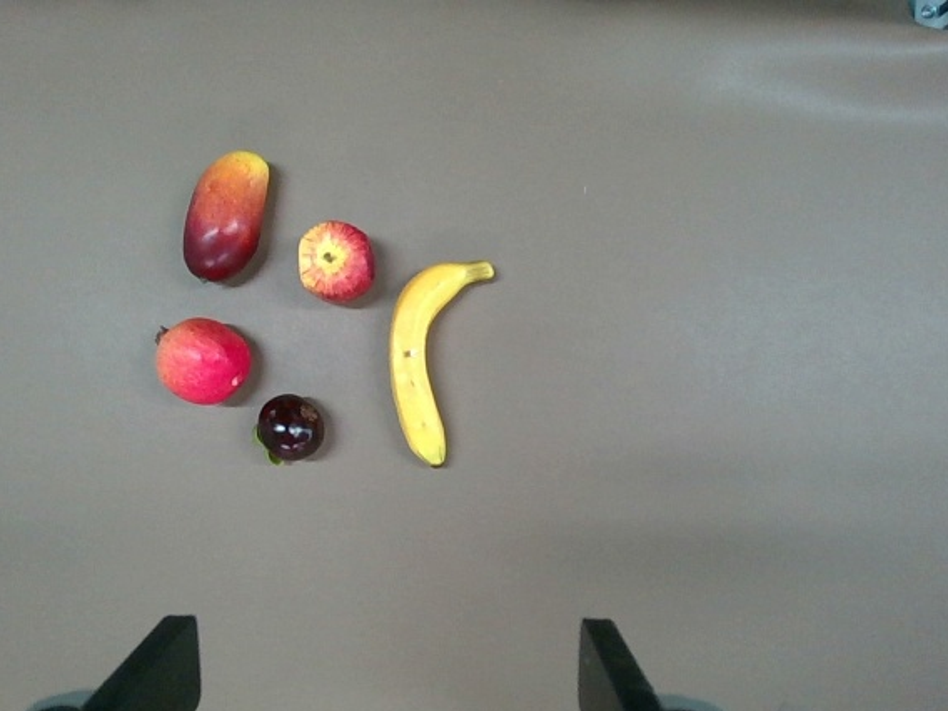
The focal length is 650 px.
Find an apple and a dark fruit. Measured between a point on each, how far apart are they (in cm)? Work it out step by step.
Apple: pixel (336, 266), depth ≈ 55.2 cm
Dark fruit: pixel (287, 429), depth ≈ 57.3 cm
Gap across the image ≈ 14.8 cm
Depth gap = 57.3 − 55.2 = 2.1 cm
Straight-line distance = √(gap across the image² + depth gap²) = √(14.8² + 2.1²) = 14.9 cm
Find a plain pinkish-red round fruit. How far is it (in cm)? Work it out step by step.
Position in the image: (202, 358)
Edge pixels: (155, 356), (248, 365)
Span in the image = √((248 − 155)² + (365 − 356)²) = 93 px
Real span ≈ 7.9 cm
Distance from the camera = focal length × real span / span in the image = 650 × 7.9 / 93 = 55.2 cm
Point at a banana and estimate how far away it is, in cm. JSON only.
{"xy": [436, 284], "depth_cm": 57.9}
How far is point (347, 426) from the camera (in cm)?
61.9
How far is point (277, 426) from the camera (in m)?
0.572
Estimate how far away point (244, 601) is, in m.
0.628
